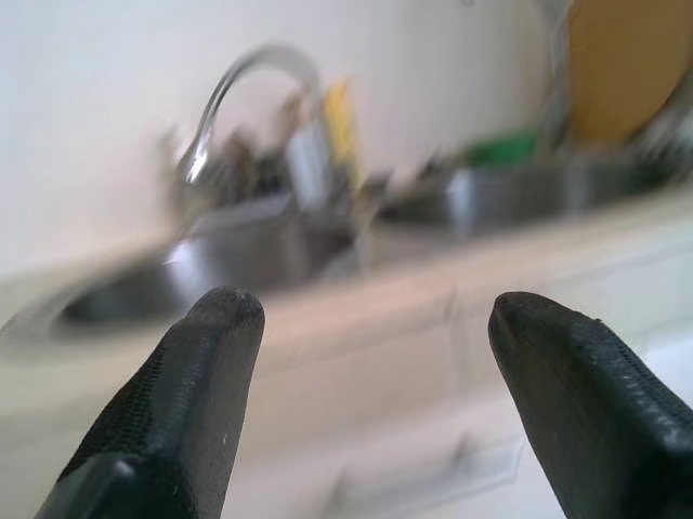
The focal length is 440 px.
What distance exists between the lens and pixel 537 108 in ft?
2.884

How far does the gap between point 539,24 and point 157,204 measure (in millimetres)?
796

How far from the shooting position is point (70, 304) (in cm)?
54.2

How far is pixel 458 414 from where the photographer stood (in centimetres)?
32.6

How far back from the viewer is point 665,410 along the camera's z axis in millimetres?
59

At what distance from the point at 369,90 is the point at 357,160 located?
0.422ft

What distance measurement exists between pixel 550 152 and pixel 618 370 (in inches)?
33.66

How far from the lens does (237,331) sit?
8.1 centimetres

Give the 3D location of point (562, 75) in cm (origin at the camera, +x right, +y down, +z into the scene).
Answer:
(39.5, -34.6, 80.1)

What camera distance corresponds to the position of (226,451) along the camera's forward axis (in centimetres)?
7.7

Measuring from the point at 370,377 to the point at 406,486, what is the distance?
99 mm

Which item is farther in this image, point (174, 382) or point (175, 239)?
point (175, 239)

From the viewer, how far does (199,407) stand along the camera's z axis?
0.061m

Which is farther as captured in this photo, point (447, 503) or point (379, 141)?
point (379, 141)

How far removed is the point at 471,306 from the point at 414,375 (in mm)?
64

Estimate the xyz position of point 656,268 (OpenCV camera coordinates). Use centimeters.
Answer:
(23.8, 0.4, 33.6)

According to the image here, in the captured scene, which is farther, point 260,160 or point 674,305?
point 260,160

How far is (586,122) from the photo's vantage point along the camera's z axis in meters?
0.774

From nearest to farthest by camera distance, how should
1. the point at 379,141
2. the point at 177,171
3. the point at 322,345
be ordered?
the point at 322,345 → the point at 177,171 → the point at 379,141

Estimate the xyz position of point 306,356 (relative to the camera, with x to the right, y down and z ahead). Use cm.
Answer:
(-2.8, 6.3, 29.7)

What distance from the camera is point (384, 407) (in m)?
0.311

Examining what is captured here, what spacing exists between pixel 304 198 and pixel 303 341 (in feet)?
1.572

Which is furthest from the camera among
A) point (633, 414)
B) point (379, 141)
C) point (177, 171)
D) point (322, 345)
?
point (379, 141)
